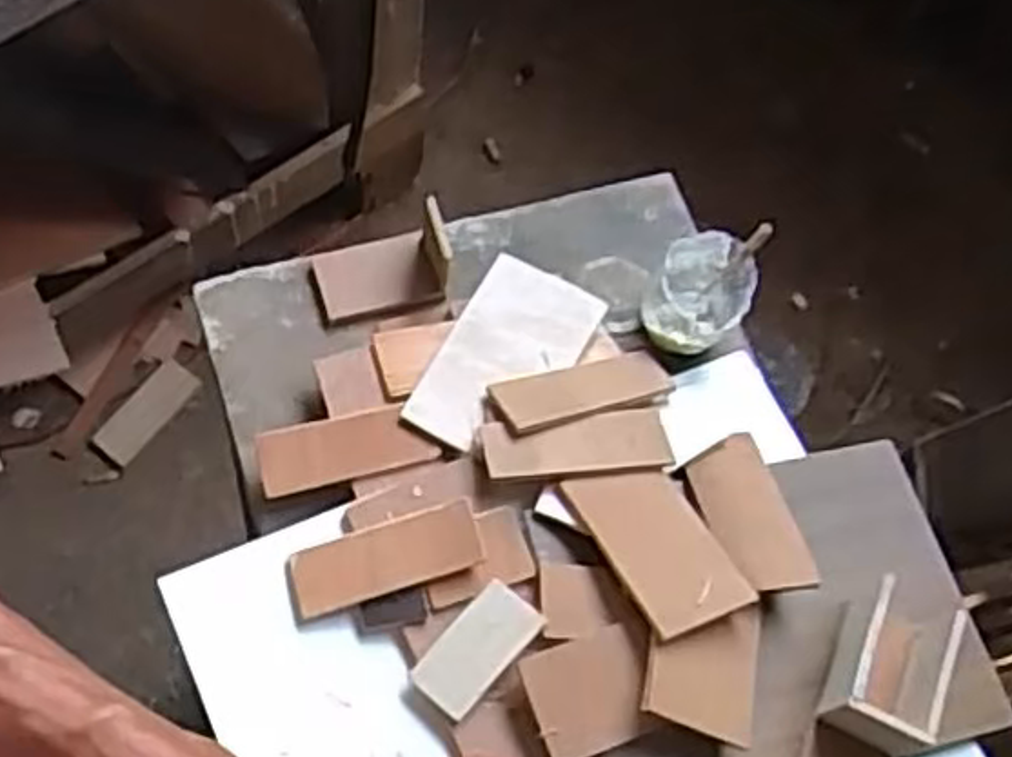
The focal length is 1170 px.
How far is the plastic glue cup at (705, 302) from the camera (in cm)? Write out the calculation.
Opposite edges: (705, 230), (705, 359)
True size ≈ 8.4 cm
Size in pixels = 359 - 230 = 129 px
Depth = focal length * true size / size in pixels = 1170 * 8.4 / 129 = 76.2 cm
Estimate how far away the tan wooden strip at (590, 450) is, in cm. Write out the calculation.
Opposite edges: (482, 457), (668, 438)
True size ≈ 11.3 cm
Size in pixels = sqrt((668 - 482)^2 + (457 - 438)^2) = 187 px
Depth = focal length * true size / size in pixels = 1170 * 11.3 / 187 = 70.7 cm
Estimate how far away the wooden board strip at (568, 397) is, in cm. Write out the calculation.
Opposite edges: (489, 414), (666, 371)
True size ≈ 11.3 cm
Size in pixels = sqrt((666 - 489)^2 + (414 - 371)^2) = 182 px
Depth = focal length * true size / size in pixels = 1170 * 11.3 / 182 = 72.6 cm
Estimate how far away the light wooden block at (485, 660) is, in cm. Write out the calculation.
Opposite edges: (523, 596), (429, 704)
True size ≈ 8.1 cm
Size in pixels = sqrt((523 - 429)^2 + (704 - 596)^2) = 143 px
Depth = focal length * true size / size in pixels = 1170 * 8.1 / 143 = 66.3 cm
